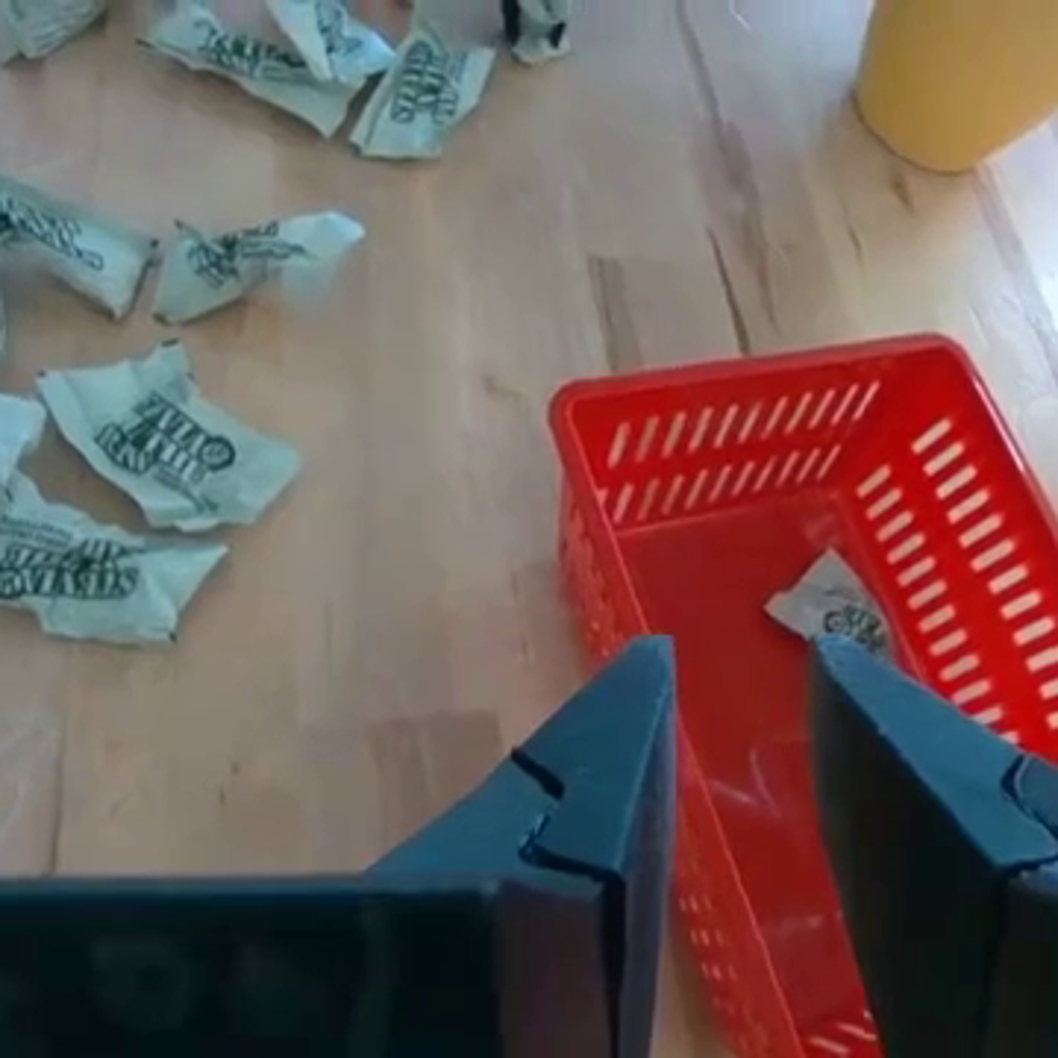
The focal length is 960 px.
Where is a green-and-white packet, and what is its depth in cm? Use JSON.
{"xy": [104, 583], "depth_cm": 19.9}
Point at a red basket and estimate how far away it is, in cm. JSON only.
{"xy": [765, 459], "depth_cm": 24.7}
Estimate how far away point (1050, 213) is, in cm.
37.8
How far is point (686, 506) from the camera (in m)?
0.250
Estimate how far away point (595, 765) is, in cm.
7.3
